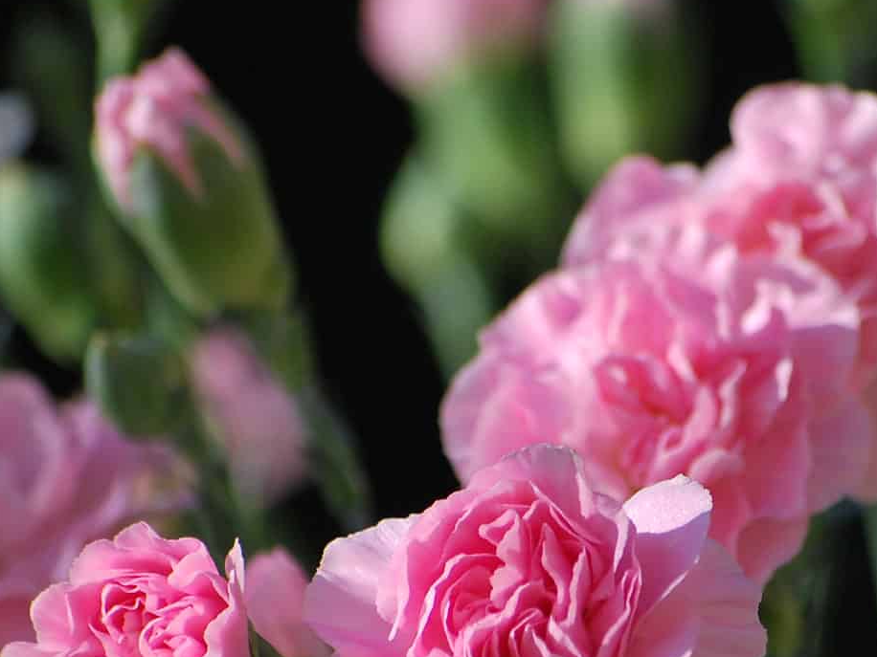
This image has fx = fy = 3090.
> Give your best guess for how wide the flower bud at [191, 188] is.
1.8 cm
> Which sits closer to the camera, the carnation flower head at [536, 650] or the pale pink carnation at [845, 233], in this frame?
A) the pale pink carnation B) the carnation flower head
B
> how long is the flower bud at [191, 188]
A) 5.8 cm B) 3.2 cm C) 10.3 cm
B
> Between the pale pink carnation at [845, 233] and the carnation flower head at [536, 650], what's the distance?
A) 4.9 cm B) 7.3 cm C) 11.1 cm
B
